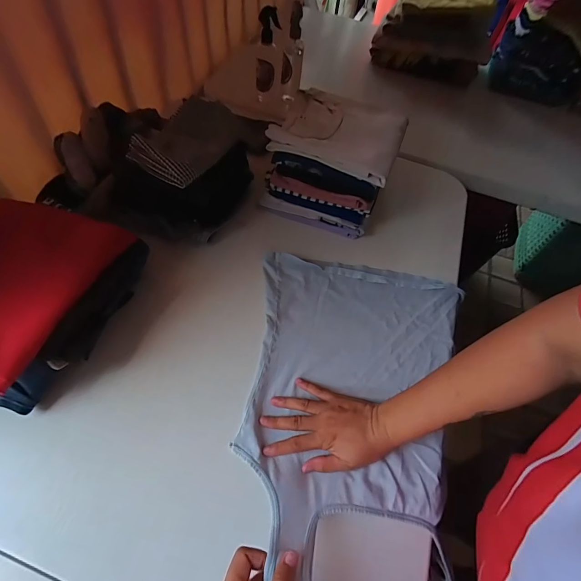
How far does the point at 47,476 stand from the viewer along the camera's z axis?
0.411 meters

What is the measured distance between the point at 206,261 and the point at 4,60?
39.2 cm

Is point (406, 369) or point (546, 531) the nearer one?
point (546, 531)

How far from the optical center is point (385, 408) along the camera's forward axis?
439 millimetres

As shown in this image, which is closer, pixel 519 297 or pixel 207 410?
pixel 207 410

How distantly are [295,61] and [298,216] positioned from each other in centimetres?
43.9

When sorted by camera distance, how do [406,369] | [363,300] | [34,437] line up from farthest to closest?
1. [363,300]
2. [406,369]
3. [34,437]

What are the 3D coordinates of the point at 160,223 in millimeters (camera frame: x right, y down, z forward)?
(-220, -114, 583)

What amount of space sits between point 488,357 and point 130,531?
1.484 ft

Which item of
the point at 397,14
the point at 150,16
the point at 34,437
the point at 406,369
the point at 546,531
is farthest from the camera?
the point at 397,14

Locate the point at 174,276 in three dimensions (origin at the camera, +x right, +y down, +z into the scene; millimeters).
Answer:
(-200, -25, 592)

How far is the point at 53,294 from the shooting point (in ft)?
1.367

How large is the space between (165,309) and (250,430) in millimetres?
252

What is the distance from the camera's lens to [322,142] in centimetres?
57.8

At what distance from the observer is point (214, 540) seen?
1.410ft

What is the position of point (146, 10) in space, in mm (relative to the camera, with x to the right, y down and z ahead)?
(-284, -554, 680)

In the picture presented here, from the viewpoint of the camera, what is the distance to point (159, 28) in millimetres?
720

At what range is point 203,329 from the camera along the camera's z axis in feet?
1.987

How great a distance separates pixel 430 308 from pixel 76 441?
562mm

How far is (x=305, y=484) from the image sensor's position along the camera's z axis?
43.3cm

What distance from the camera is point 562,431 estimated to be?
0.884ft

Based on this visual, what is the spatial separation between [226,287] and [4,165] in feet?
1.263
